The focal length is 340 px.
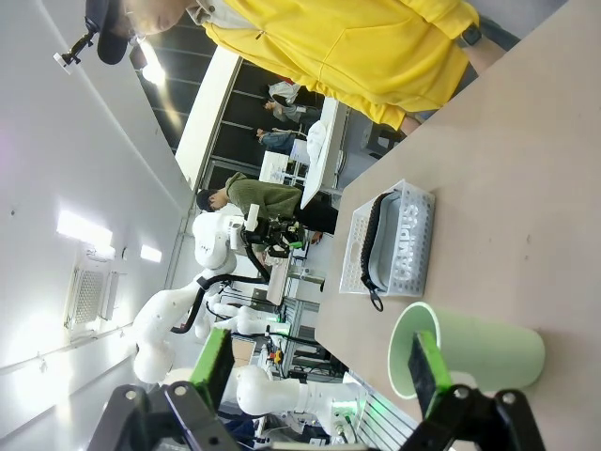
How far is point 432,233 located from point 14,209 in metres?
2.182

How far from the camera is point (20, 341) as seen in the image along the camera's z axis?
164.7cm

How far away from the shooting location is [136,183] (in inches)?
134.16

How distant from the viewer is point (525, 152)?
0.373 meters

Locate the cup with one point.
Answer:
(474, 353)

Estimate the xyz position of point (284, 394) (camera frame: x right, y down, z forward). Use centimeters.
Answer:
(-5.1, 48.6, 95.0)

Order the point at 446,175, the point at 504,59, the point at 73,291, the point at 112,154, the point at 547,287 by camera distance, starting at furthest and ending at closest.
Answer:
the point at 112,154, the point at 73,291, the point at 446,175, the point at 504,59, the point at 547,287

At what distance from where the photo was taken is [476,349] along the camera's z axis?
25.3 centimetres

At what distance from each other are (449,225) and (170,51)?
604.3 cm

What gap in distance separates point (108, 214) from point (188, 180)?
2.703 meters

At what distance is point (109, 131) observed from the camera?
8.254 ft

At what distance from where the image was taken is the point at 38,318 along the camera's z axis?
6.197 feet

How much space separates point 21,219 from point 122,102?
4.800 feet

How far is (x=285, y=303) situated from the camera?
2.575 meters

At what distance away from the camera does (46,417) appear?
1.919 meters

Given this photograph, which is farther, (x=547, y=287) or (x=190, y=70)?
(x=190, y=70)

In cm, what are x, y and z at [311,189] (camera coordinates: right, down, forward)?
(6.4, -27.6, 211.7)

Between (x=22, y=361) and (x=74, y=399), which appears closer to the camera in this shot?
(x=22, y=361)
